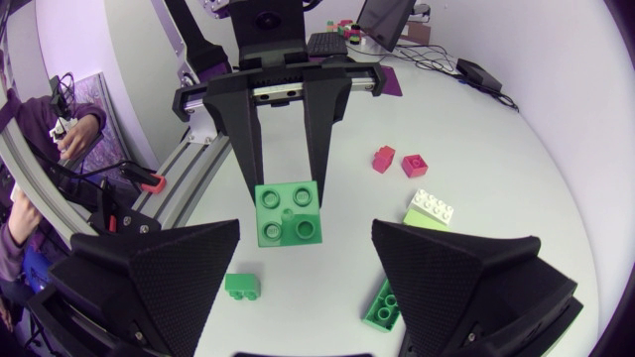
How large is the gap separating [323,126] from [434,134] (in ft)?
1.305

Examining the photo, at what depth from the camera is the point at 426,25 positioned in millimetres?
1582

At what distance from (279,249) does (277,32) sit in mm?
229

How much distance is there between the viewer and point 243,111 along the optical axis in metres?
0.129

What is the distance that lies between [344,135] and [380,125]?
0.291 feet

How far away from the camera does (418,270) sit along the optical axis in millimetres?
68

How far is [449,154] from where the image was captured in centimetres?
38.3

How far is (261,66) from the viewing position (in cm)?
14.3

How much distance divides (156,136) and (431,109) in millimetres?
1417

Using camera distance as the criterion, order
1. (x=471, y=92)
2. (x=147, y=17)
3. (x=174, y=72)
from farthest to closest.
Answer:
(x=174, y=72) > (x=147, y=17) > (x=471, y=92)

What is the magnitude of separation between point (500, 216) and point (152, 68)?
1555 mm

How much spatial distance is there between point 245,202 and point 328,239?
128mm

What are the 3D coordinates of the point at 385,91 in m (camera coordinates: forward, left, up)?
(0.565, -0.207, 0.205)

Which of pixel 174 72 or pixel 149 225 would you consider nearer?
pixel 149 225

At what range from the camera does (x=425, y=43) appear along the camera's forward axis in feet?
5.519

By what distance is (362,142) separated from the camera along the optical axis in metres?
0.405

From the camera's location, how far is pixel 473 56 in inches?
36.40

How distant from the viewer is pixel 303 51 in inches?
5.39

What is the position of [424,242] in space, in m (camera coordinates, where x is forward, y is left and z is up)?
(0.067, -0.040, -0.026)

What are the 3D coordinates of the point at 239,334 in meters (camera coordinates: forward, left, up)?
(0.181, 0.073, -0.176)

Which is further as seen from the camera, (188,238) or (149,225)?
(149,225)

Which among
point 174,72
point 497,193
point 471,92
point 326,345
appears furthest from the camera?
point 174,72

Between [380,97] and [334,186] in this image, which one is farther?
[380,97]
